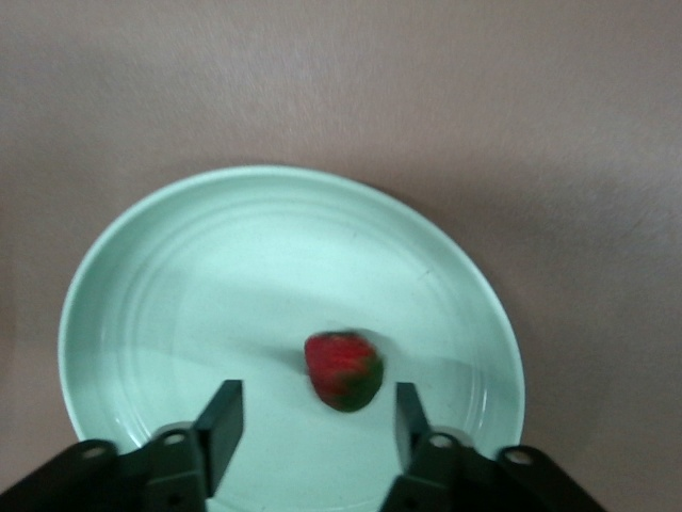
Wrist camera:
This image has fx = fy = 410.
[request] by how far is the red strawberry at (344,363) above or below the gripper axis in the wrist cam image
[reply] up by 0.018 m
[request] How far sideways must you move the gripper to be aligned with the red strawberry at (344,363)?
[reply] right by 0.010 m
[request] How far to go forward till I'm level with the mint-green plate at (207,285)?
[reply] around 0.023 m
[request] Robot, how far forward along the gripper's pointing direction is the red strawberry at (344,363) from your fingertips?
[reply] around 0.011 m
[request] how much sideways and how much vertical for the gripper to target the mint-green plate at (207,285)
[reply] left by 0.050 m, up by 0.049 m
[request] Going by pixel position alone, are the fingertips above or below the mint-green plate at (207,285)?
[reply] below
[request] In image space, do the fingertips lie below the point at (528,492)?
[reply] no
